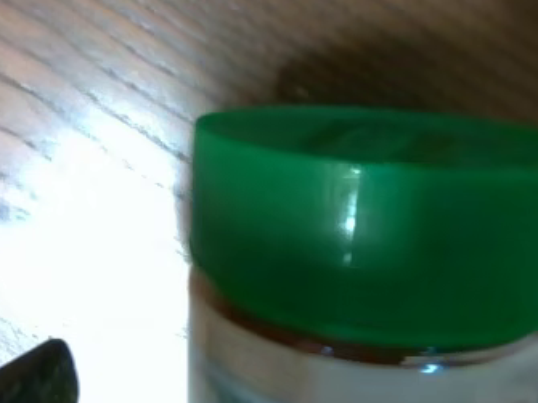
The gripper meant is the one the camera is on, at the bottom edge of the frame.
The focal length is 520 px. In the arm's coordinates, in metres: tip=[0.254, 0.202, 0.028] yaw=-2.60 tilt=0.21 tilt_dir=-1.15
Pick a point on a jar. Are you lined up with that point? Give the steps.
Jar: at (424, 386)
Where the gripper would land: (302, 384)
Gap right in the picture ≈ 0.019 m
Gap up in the picture ≈ 0.008 m
Picture right, in the arm's axes = (cos(yaw), sin(yaw)) = (cos(-2.60), sin(-2.60)) = (-0.857, -0.516)
Picture up, in the arm's axes = (-sin(yaw), cos(yaw)) = (0.516, -0.857)
Move = gap right * picture right + gap up * picture up = 0.019 * (-0.857, -0.516) + 0.008 * (0.516, -0.857) = (-0.012, -0.017) m
Goal = tip + move = (0.254, 0.202) + (-0.012, -0.017) = (0.242, 0.185) m
Length of the move = sqrt((-0.012)^2 + (-0.017)^2) = 0.021 m
Lined up (within 0.02 m)? 0.021 >= 0.02, so no
